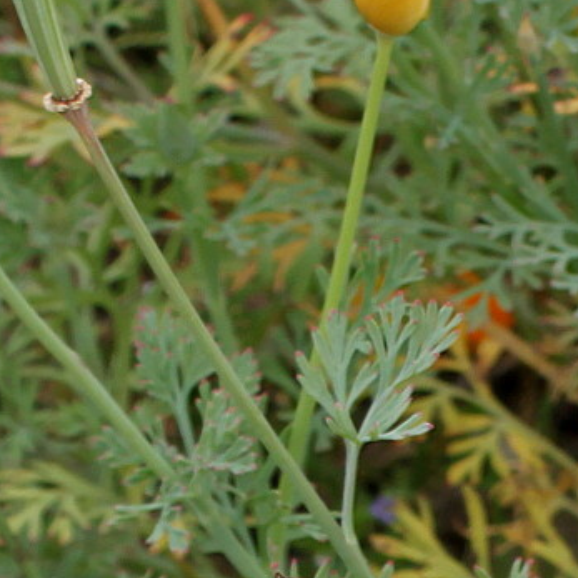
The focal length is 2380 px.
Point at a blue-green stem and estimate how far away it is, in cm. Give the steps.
Position in the image: (345, 235)
Opposite edges: (275, 560), (390, 35)
Span in pixels = sqrt((390 - 275)**2 + (560 - 35)**2) = 537 px
True span ~ 8.4 cm
Depth = focal length * true span / span in pixels = 2380 * 8.4 / 537 = 37.2 cm
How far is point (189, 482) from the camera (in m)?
0.389
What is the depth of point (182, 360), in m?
0.409
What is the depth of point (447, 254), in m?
0.481
